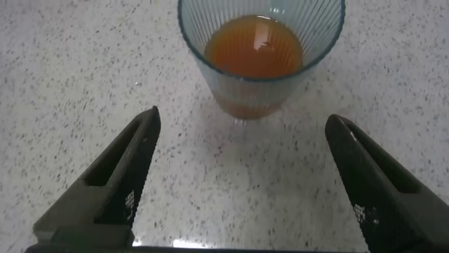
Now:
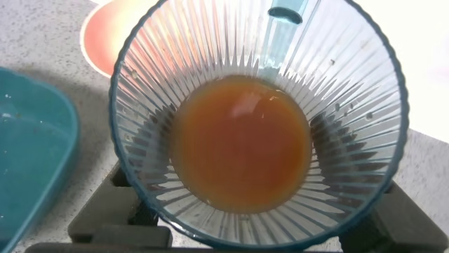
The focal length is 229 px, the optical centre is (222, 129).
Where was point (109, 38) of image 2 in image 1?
out of view
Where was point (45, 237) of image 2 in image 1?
out of view
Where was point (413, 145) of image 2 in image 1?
out of view
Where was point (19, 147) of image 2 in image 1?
out of view
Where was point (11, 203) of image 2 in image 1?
out of view
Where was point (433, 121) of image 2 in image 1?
out of view
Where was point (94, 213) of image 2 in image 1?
on the gripper
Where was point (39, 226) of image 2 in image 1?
out of view
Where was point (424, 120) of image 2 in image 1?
out of view
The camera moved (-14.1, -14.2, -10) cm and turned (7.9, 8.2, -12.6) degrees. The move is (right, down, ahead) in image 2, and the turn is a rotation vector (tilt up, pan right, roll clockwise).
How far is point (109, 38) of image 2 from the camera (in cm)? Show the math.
In image 1: out of view, so can't triangulate
Depth ≈ 32.6 cm
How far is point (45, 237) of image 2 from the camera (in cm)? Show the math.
In image 1: out of view, so can't triangulate
Depth ≈ 27.4 cm
